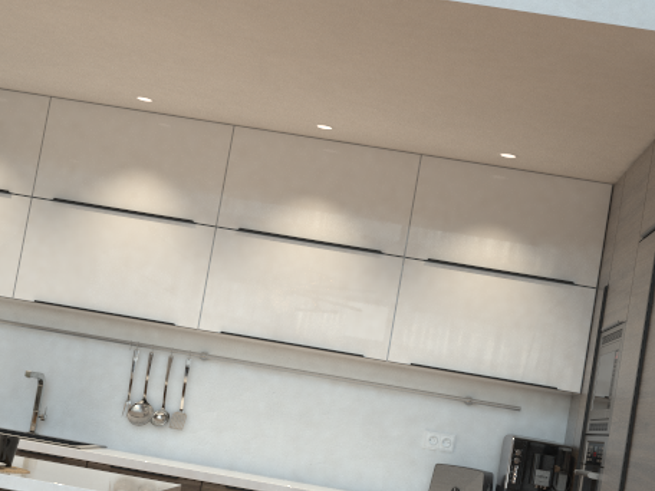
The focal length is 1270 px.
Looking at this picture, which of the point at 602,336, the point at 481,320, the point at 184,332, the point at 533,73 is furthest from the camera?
the point at 184,332

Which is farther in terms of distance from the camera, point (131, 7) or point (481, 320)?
point (481, 320)

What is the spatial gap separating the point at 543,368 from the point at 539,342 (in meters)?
0.12

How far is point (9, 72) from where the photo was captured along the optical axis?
557cm

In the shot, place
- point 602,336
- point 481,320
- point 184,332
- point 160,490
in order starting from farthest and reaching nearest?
1. point 184,332
2. point 481,320
3. point 602,336
4. point 160,490

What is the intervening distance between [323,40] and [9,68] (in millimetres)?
1790

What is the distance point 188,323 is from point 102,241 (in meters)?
0.55

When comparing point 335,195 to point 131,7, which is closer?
point 131,7

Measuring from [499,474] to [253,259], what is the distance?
1.48 metres

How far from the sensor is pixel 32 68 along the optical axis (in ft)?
17.8

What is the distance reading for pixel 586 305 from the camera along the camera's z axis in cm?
563

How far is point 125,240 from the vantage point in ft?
19.0

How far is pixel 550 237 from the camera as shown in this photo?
568cm

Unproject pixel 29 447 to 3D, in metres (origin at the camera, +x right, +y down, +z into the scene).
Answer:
(-1.27, 0.86, 5.39)

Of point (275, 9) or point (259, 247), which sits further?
point (259, 247)

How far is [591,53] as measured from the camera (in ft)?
13.0

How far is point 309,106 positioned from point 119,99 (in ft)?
3.21

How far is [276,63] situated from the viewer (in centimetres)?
470

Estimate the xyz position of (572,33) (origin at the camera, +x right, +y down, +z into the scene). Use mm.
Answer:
(724, -624, 3810)

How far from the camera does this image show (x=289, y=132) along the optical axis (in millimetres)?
5803

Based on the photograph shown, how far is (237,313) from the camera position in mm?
5708

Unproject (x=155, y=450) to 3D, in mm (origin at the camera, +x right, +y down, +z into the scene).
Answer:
(-810, 965, 5958)

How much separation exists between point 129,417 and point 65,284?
699mm
